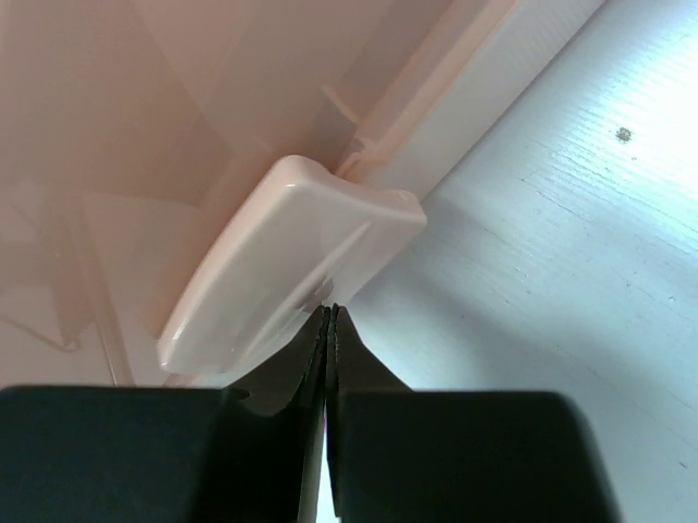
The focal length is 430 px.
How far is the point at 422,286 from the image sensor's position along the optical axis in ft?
0.803

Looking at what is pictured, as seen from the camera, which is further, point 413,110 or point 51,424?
point 413,110

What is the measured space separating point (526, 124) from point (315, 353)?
16.4cm

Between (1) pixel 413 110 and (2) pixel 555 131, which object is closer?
(1) pixel 413 110

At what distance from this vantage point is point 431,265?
0.787 feet

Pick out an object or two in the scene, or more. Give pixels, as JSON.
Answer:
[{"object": "pale latch", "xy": [287, 259]}]

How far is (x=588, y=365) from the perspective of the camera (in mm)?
203

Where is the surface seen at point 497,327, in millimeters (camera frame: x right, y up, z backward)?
(78, -31, -225)

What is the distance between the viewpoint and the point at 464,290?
23.2 centimetres

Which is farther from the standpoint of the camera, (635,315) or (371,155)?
(635,315)

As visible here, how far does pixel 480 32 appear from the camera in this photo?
0.355ft

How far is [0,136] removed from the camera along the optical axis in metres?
0.091

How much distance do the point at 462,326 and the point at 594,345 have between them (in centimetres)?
6.4

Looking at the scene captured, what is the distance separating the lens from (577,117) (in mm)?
191

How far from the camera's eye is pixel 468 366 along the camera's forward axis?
0.778 ft

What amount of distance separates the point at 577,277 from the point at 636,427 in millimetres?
74

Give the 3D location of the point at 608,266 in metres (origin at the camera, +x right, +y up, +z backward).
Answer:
(0.118, 0.001, -0.193)

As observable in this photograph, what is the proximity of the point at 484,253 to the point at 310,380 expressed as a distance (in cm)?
16.0
